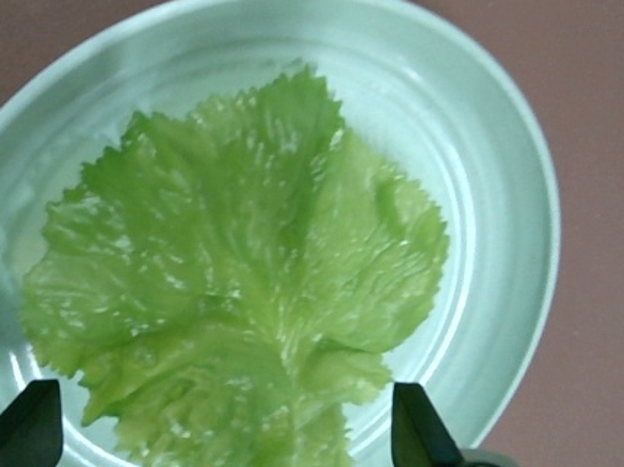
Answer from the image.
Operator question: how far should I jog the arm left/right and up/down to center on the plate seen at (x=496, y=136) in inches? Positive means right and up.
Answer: [+3.2, +3.2]
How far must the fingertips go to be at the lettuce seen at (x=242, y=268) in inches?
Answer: 1.9
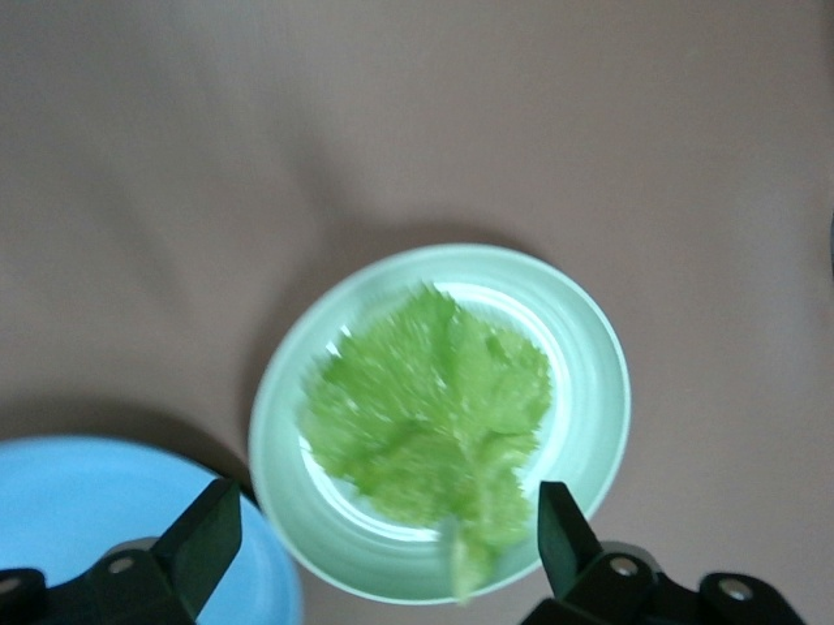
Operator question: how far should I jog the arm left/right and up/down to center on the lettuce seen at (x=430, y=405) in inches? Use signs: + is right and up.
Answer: [+0.6, +0.4]
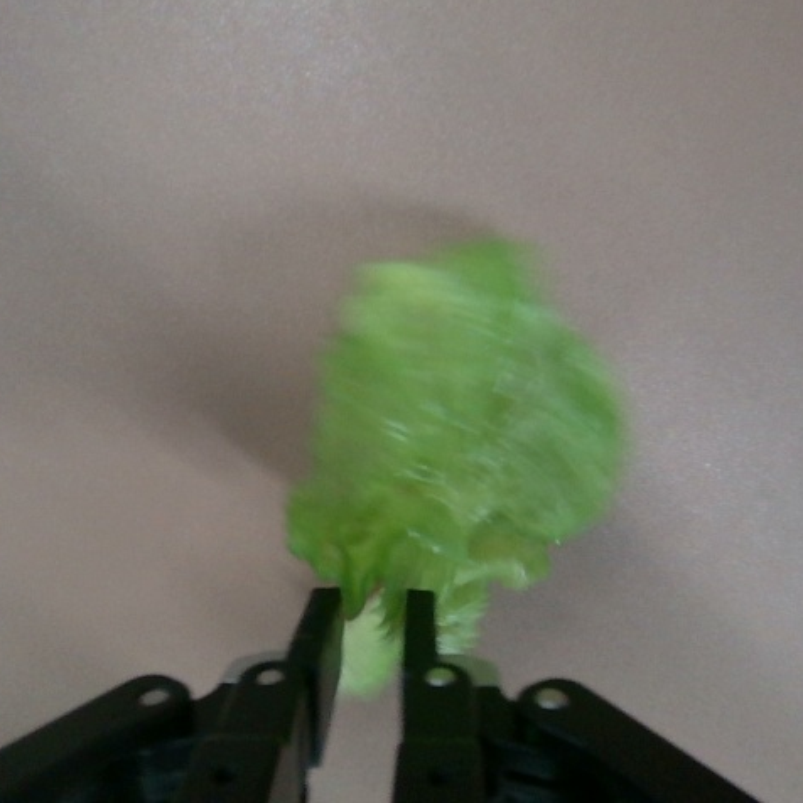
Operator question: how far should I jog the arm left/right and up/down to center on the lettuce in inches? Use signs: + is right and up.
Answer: [+0.9, +2.1]
